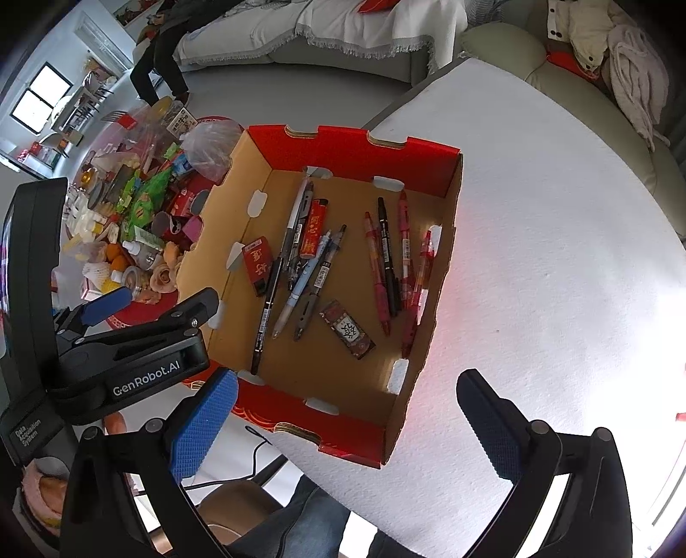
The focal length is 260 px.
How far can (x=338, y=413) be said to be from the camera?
268 mm

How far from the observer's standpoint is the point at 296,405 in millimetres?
254

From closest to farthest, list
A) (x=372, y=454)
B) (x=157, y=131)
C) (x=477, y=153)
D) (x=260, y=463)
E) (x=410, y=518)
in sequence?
(x=372, y=454)
(x=410, y=518)
(x=477, y=153)
(x=157, y=131)
(x=260, y=463)

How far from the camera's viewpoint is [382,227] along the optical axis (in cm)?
29.1

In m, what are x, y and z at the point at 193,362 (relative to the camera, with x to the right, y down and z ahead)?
(-0.071, 0.032, 0.106)

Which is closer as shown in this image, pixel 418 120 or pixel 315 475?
pixel 315 475

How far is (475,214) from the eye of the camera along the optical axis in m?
0.285

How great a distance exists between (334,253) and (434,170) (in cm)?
14.3

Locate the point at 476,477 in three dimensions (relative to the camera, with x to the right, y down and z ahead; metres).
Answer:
(0.155, 0.219, 0.230)

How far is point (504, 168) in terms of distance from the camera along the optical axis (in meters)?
0.288

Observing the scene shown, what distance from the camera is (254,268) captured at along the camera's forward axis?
0.989 feet

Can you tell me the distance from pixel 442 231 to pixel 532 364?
0.188 metres

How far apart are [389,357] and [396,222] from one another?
15.1cm

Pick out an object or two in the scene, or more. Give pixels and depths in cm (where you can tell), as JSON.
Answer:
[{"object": "small packet", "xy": [348, 329], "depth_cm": 27.6}, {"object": "table", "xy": [558, 258], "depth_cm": 25.7}, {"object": "cardboard tray", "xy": [389, 422]}]

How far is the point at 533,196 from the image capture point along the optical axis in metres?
0.275

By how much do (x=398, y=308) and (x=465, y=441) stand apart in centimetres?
17.3

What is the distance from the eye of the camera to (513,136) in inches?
11.57

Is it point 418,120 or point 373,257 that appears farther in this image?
point 418,120
